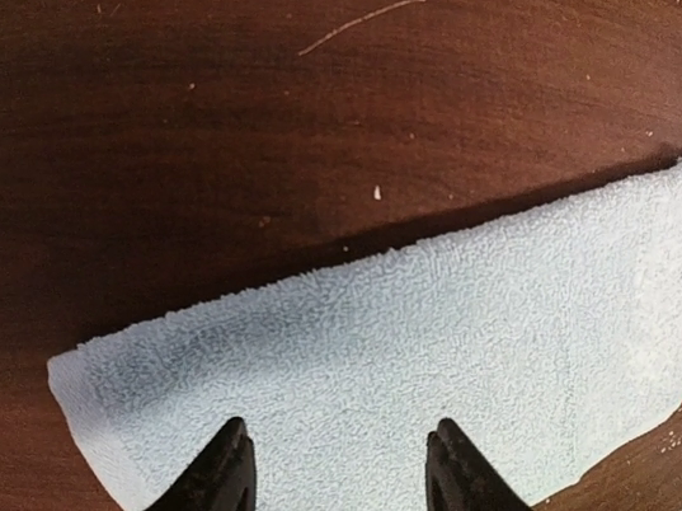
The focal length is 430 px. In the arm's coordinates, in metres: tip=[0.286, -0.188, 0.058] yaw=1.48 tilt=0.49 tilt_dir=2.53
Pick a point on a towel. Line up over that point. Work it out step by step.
Towel: at (558, 326)
Where the gripper would land: (307, 378)
Error right in the image ≈ 0.108 m
Error up in the image ≈ 0.007 m
Image right, in the arm's axes = (cos(yaw), sin(yaw)) = (cos(1.48), sin(1.48)) = (0.091, 0.996)
Image up, in the arm's axes = (-sin(yaw), cos(yaw)) = (-0.996, 0.091)
Move = error right · image right + error up · image up = 0.108 · (0.091, 0.996) + 0.007 · (-0.996, 0.091) = (0.003, 0.108) m
Target = tip + move = (0.286, -0.188) + (0.003, 0.108) = (0.289, -0.080) m
Distance to move = √(0.003² + 0.108²) = 0.108 m
Lined up already (within 0.02 m)? 0.108 ≥ 0.02, so no
